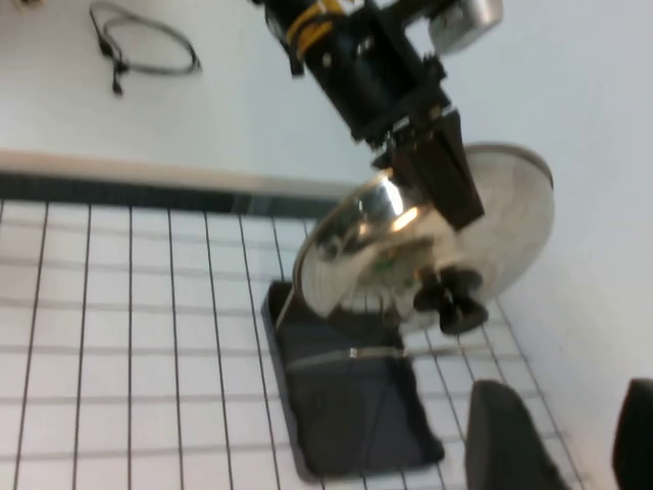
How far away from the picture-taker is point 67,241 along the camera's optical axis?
62.8 centimetres

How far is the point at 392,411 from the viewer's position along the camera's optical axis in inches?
24.91

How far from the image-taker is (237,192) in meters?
0.76

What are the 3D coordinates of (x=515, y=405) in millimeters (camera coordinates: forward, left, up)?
(103, -32, -24)

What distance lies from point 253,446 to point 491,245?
28.3 cm

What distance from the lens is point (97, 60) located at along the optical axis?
2.583 feet

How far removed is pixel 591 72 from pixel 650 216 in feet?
0.57

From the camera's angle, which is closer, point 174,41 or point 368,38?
point 368,38

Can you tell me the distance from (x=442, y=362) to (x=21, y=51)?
0.62 meters

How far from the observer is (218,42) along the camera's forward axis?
0.92 metres

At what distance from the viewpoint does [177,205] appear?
2.360ft

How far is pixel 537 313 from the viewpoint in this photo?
72.9 cm

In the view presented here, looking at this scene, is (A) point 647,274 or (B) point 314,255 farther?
(A) point 647,274

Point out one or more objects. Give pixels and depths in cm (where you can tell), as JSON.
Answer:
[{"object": "lid", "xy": [408, 246], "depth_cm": 41.0}, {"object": "rack", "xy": [347, 399], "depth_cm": 62.5}, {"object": "cable", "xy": [144, 46]}]

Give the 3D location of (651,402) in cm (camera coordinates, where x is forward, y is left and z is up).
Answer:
(10.8, -5.6, -2.5)

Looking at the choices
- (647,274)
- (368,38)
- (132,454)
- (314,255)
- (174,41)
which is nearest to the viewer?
(368,38)

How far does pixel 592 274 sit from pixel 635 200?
0.09 metres

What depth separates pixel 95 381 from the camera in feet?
1.78
